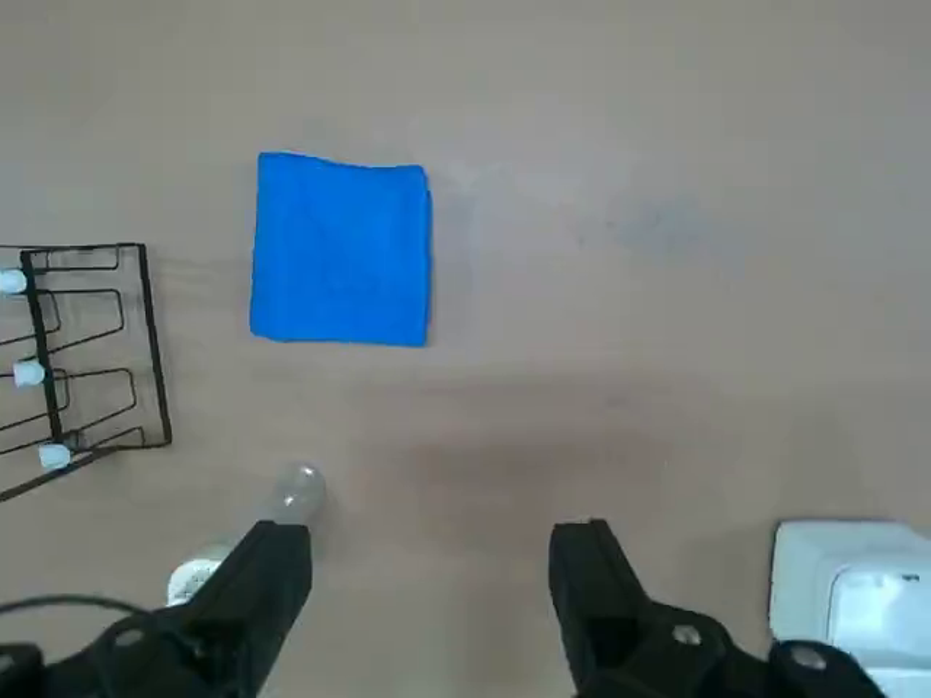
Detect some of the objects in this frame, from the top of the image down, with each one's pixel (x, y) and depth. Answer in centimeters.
1. blue folded cloth: [342, 252], 58.4 cm
2. black wire rack: [118, 274], 60.8 cm
3. clear plastic bottle: [297, 496], 61.3 cm
4. white plastic container: [861, 588], 51.6 cm

